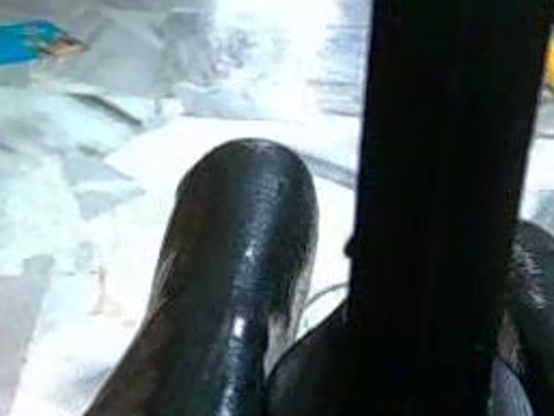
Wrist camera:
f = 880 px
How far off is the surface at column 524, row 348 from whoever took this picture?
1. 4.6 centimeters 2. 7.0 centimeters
2
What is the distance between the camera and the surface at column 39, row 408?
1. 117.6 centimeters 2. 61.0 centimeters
1
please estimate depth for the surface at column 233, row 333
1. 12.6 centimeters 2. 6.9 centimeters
2
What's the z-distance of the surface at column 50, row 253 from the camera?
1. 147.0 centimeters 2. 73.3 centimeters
1
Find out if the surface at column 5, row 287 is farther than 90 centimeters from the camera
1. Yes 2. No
1
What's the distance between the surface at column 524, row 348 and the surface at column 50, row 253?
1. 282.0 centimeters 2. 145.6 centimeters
2
